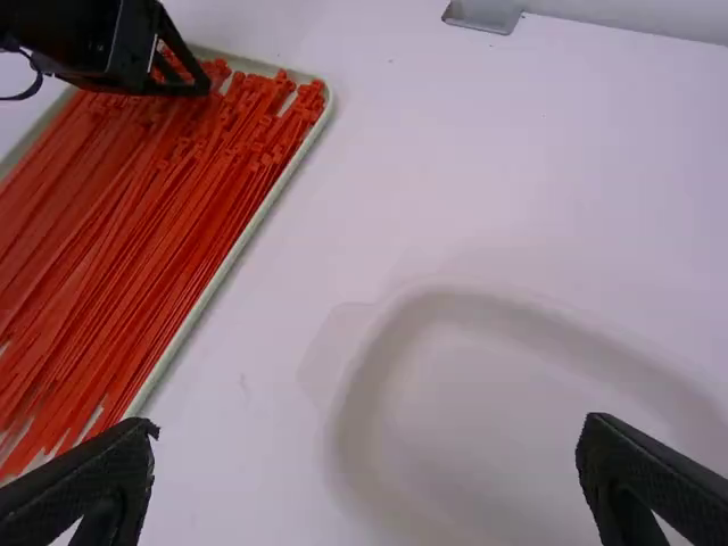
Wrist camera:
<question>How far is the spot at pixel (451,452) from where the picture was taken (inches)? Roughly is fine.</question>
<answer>Close to 10 in.</answer>
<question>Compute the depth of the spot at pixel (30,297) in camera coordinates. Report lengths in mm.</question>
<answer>The spot at pixel (30,297) sits about 336 mm away.</answer>
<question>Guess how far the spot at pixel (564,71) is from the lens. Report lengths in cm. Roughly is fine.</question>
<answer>Somewhere near 35 cm.</answer>
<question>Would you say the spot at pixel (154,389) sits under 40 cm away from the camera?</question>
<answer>yes</answer>
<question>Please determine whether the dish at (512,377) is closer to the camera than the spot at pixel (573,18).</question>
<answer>yes</answer>
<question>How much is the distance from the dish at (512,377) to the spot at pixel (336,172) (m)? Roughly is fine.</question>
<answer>About 0.20 m apart.</answer>
